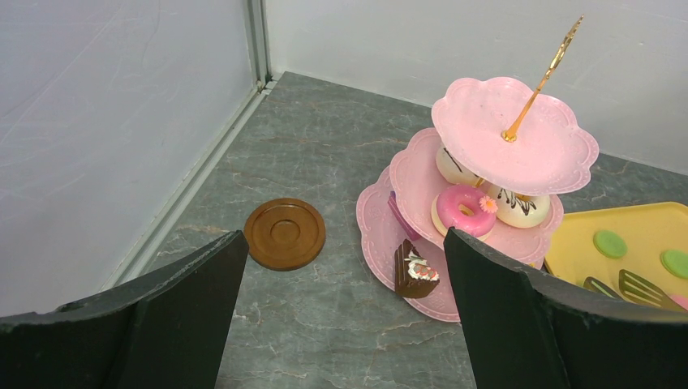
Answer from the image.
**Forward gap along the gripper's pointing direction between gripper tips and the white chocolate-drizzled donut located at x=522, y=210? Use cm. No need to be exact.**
15 centimeters

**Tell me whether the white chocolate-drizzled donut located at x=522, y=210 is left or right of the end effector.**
right

